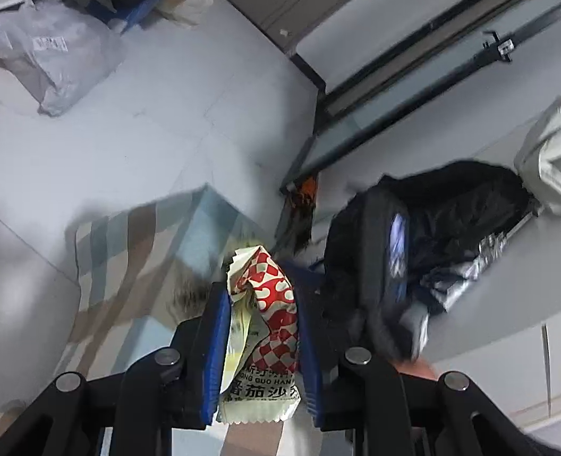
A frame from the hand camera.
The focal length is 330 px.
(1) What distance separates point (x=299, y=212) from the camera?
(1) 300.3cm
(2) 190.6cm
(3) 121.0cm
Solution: (3) 121.0cm
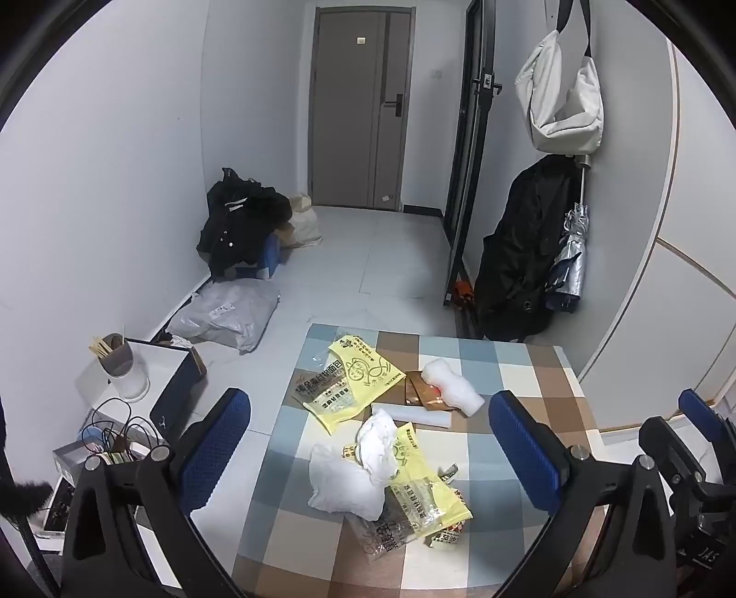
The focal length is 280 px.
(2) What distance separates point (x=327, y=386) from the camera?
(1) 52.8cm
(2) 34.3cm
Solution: (2) 34.3cm
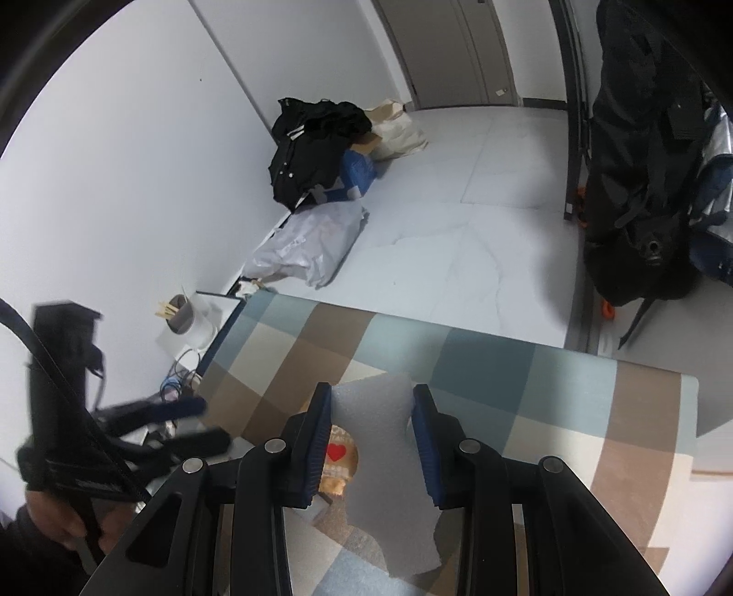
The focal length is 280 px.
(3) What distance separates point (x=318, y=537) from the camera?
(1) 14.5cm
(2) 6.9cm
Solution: (1) 14.5cm
